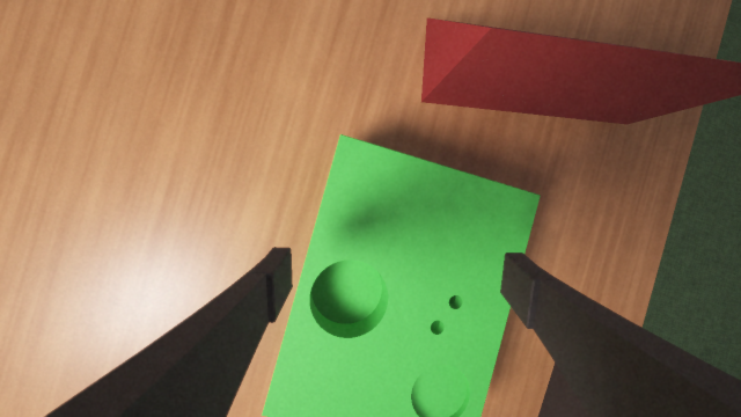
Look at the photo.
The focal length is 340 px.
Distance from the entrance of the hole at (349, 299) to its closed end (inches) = 0.8
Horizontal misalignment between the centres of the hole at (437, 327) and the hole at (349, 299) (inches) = 1.9
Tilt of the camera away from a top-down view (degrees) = 7
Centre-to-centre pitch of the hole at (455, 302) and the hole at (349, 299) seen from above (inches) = 2.2
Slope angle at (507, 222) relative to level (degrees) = 0
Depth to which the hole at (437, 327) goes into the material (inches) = 0.3
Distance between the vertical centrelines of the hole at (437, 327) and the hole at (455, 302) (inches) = 0.6
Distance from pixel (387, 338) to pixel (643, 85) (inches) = 7.4
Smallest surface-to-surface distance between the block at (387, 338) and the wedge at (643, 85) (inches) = 1.9
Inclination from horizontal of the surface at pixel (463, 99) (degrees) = 90
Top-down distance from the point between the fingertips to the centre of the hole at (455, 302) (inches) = 1.9
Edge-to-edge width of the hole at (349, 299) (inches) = 1.6
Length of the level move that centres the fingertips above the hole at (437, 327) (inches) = 2.0
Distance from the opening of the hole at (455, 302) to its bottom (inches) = 0.4
